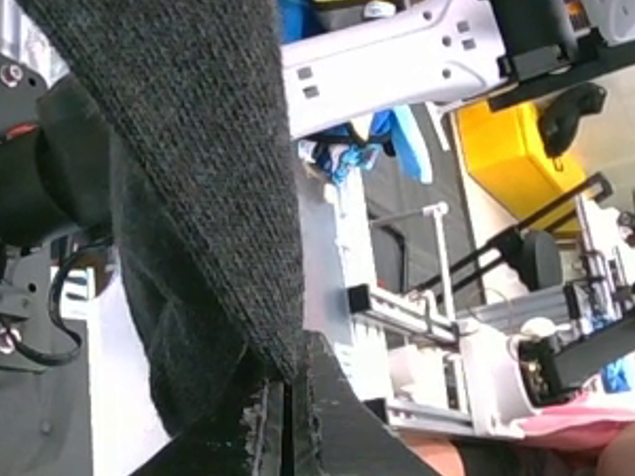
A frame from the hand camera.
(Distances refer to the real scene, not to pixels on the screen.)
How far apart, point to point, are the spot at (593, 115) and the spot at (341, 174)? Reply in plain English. Roughly 3850 millimeters in a straight line.
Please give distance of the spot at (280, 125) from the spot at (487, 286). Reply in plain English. Best guess: 3270 millimeters.
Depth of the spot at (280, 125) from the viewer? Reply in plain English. 117 millimeters or so.
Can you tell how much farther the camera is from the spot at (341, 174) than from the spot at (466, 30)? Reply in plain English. Estimated 449 millimeters.
